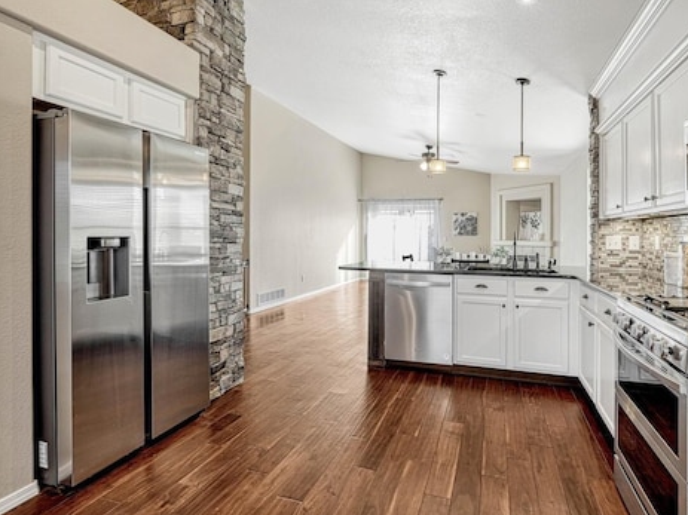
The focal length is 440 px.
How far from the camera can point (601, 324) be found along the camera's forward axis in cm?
264

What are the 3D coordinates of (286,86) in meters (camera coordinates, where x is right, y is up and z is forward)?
(-0.78, 2.35, 6.07)

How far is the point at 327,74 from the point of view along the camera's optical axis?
5.15 m

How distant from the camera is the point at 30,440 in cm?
220

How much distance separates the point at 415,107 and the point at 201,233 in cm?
382

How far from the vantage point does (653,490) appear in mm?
1619

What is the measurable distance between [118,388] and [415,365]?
243cm

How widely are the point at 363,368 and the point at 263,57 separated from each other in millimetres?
3551

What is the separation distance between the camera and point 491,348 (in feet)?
12.0

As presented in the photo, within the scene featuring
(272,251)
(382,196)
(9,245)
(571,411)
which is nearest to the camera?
(9,245)

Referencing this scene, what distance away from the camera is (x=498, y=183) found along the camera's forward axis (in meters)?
10.6

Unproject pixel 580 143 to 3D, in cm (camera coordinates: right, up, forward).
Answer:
(361, 174, 644)

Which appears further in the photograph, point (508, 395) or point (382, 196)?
point (382, 196)

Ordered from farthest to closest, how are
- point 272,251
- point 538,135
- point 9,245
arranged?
point 272,251 > point 538,135 > point 9,245

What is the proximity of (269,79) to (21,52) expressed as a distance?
4000 mm

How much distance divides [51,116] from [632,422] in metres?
3.00

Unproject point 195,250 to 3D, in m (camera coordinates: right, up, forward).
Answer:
(-0.95, 0.05, 2.95)

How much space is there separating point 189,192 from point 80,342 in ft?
3.58

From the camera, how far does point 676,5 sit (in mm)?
2266

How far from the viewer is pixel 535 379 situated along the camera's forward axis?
3584 mm

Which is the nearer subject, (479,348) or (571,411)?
(571,411)

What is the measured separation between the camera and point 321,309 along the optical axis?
7.25m

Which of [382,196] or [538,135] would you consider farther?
[382,196]
